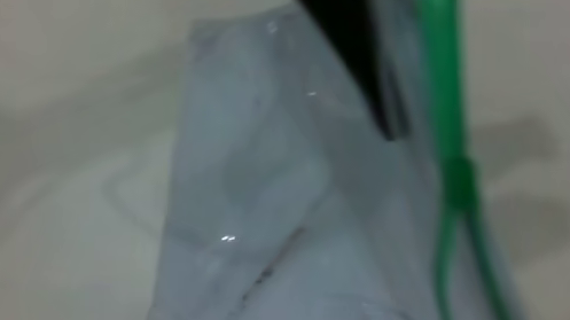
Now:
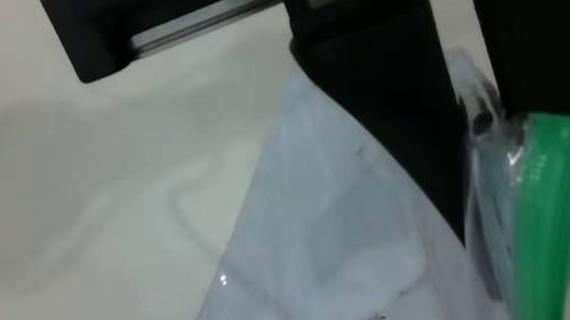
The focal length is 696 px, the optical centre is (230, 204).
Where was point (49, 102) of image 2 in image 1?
out of view
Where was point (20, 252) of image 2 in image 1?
out of view
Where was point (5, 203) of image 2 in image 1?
out of view
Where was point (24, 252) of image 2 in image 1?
out of view
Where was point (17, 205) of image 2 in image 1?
out of view
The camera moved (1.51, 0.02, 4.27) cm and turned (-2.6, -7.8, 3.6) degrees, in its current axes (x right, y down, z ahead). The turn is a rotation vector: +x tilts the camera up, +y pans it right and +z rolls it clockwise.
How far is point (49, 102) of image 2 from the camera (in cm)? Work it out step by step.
Match in image 1: out of view, so can't triangulate
Estimated depth ≈ 41.5 cm
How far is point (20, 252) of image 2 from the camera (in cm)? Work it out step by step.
Match in image 1: out of view, so can't triangulate
Estimated depth ≈ 37.8 cm
